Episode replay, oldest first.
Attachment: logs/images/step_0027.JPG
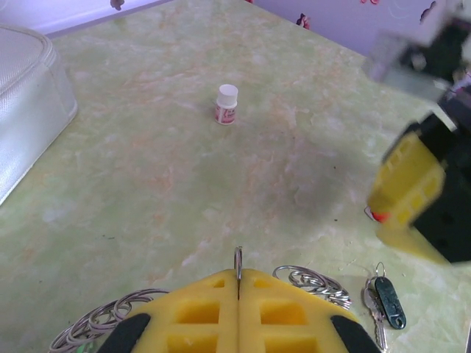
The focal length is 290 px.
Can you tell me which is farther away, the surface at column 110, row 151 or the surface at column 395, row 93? the surface at column 395, row 93
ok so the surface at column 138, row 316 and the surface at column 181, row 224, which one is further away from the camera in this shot the surface at column 181, row 224
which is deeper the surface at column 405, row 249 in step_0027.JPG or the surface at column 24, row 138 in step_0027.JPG the surface at column 24, row 138 in step_0027.JPG
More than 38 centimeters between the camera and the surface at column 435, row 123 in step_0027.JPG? no
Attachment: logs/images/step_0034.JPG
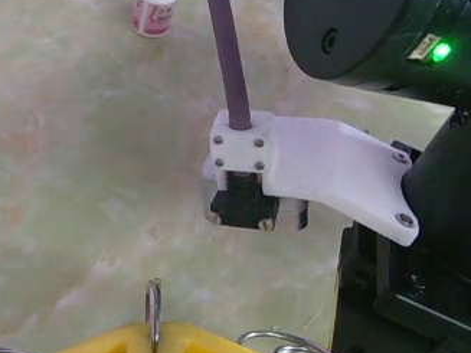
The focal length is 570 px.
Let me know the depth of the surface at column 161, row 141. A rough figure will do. 35 centimeters
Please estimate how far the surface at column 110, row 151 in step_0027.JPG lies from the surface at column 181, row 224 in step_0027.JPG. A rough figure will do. 14 centimeters
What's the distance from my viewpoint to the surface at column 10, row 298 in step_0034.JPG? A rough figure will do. 26 centimeters
